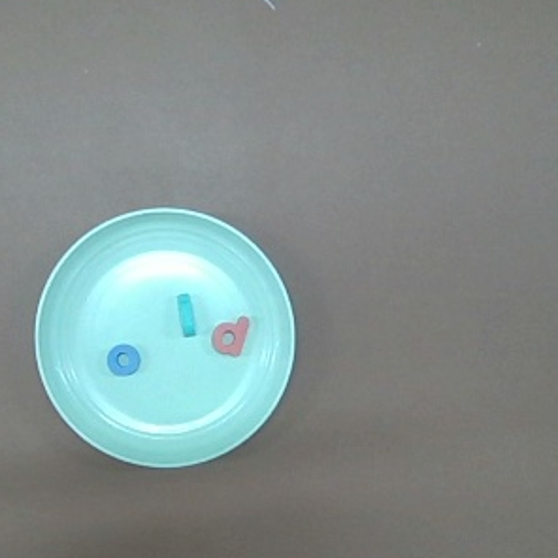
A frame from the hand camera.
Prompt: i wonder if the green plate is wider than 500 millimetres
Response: No

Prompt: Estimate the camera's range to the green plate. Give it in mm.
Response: The green plate appears at a camera distance of 578 millimetres.

